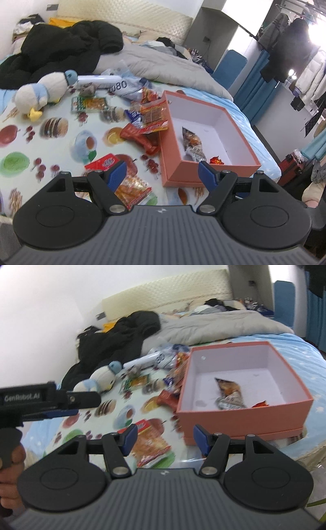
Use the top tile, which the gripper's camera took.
the spot at x=165, y=82 camera depth = 89.1 centimeters
sensor-to-spot at x=139, y=39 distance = 155.0 centimeters
the pink box @ x=185, y=173 distance from viewpoint = 36.3 centimeters
depth reading for the bed @ x=61, y=142 = 37.6 centimeters
camera range to the spot at x=160, y=107 = 51.6 centimeters
